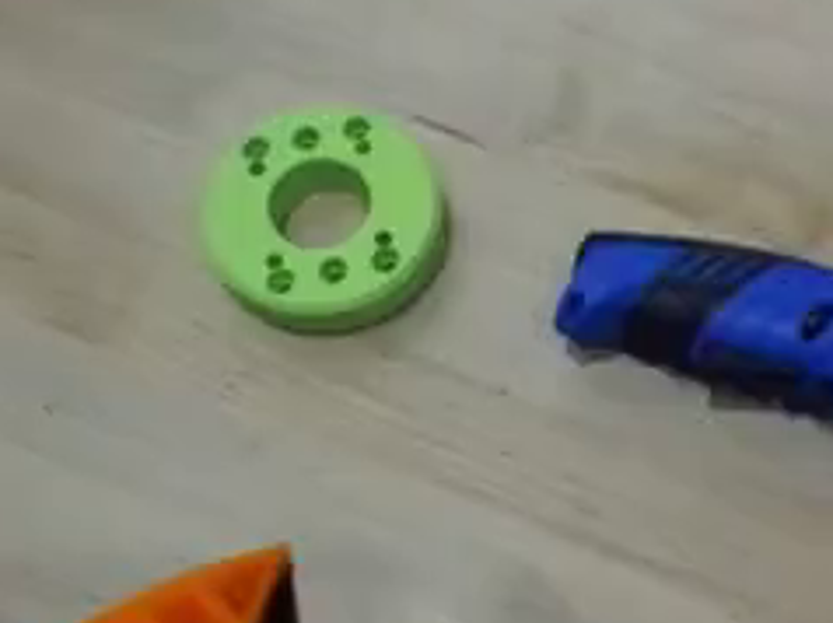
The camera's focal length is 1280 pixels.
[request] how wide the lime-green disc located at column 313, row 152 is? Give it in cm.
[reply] It measures about 9.0 cm.
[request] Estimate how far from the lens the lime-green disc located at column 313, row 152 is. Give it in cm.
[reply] That's 47.7 cm.
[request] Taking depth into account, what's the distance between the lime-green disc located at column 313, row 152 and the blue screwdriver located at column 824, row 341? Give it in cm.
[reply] ~20.2 cm
